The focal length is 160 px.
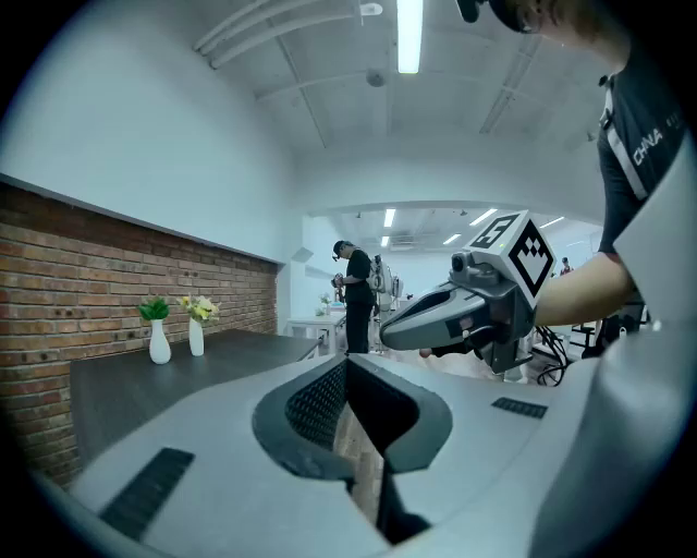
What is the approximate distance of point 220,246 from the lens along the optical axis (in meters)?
1.068

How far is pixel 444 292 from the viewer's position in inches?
6.56

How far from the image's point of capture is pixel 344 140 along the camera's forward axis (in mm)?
2023

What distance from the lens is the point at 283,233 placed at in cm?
189.9

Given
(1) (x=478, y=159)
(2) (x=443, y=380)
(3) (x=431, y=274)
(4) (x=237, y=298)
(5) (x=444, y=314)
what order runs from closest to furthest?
(2) (x=443, y=380) < (5) (x=444, y=314) < (4) (x=237, y=298) < (1) (x=478, y=159) < (3) (x=431, y=274)

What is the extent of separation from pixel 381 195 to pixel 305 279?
151.0cm

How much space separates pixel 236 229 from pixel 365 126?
2139 mm

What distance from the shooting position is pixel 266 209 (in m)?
1.550

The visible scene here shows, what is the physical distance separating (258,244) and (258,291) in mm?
499

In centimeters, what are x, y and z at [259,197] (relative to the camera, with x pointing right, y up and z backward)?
(-86.4, 78.1, -142.7)

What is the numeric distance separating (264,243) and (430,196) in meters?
1.965

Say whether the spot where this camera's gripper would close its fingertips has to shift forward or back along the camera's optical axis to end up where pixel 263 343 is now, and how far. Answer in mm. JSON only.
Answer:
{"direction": "forward", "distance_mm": 851}

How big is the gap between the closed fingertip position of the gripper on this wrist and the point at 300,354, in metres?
0.859

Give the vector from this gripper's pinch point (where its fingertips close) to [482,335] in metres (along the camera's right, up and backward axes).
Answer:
(0.127, -0.005, -0.020)

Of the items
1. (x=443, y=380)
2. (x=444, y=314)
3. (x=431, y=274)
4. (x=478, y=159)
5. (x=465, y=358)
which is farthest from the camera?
(x=431, y=274)

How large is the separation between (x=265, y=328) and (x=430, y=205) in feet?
8.116

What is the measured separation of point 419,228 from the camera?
4555mm

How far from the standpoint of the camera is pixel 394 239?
5101mm

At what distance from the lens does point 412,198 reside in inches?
70.75

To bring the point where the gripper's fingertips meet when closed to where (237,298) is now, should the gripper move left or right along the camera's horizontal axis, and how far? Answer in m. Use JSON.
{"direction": "left", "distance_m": 0.991}

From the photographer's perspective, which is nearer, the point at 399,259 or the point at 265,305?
the point at 265,305

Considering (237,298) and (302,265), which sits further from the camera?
(302,265)

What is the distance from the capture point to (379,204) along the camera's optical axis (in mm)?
1922

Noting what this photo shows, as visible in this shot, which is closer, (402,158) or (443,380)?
(443,380)

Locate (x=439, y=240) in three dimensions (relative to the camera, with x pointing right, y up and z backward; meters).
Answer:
(2.993, 1.174, -4.855)

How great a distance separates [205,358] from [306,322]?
115.1cm

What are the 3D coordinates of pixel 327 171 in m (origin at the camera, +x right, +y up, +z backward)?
(-0.272, 1.444, -2.030)
